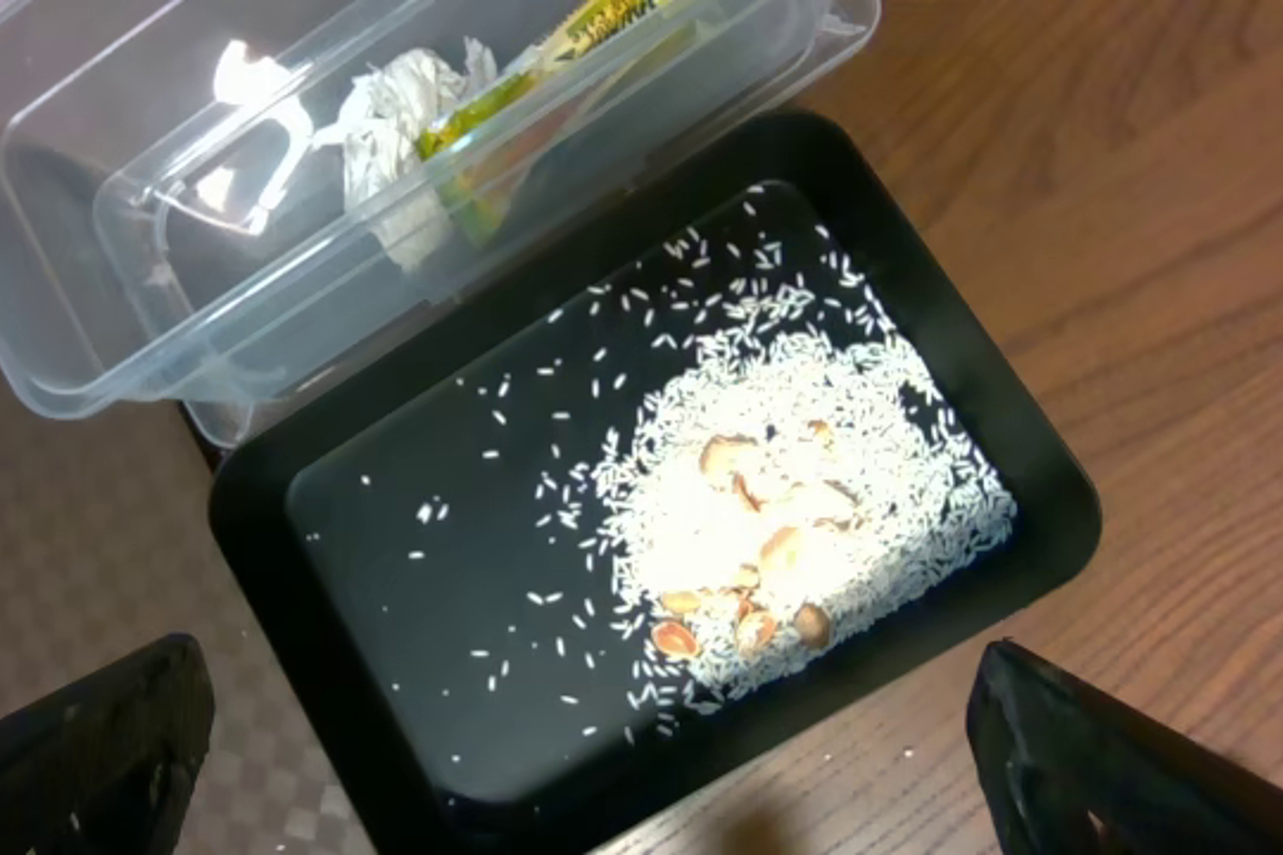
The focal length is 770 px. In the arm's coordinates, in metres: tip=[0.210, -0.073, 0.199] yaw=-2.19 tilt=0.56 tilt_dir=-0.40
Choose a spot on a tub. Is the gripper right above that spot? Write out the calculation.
Tub: pixel (41, 262)
Where the gripper would land: (654, 575)
Gap right in the picture ≈ -0.221 m
Gap up in the picture ≈ 0.113 m
Picture right, in the arm's axes = (cos(yaw), sin(yaw)) = (cos(-2.19), sin(-2.19)) = (-0.580, -0.814)
Picture up, in the arm's axes = (-sin(yaw), cos(yaw)) = (0.814, -0.580)
Move = gap right × picture right + gap up × picture up = -0.221 × (-0.580, -0.814) + 0.113 × (0.814, -0.580) = (0.220, 0.114) m
New position = tip + move = (0.210, -0.073) + (0.220, 0.114) = (0.430, 0.041) m
Distance to move = √(0.220² + 0.114²) = 0.248 m
Lined up (within 0.02 m)? 0.248 ≥ 0.02, so no
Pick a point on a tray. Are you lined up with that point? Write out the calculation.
Tray: pixel (421, 573)
Where the gripper would land: (654, 575)
Gap right in the picture ≈ -0.093 m
Gap up in the picture ≈ -0.002 m
Picture right, in the arm's axes = (cos(yaw), sin(yaw)) = (cos(-2.19), sin(-2.19)) = (-0.580, -0.814)
Picture up, in the arm's axes = (-sin(yaw), cos(yaw)) = (0.814, -0.580)
Move = gap right × picture right + gap up × picture up = -0.093 × (-0.580, -0.814) + (-0.002) × (0.814, -0.580) = (0.052, 0.077) m
New position = tip + move = (0.210, -0.073) + (0.052, 0.077) = (0.262, 0.004) m
Distance to move = √(0.052² + 0.077²) = 0.093 m
Lined up (within 0.02 m)? 0.093 ≥ 0.02, so no
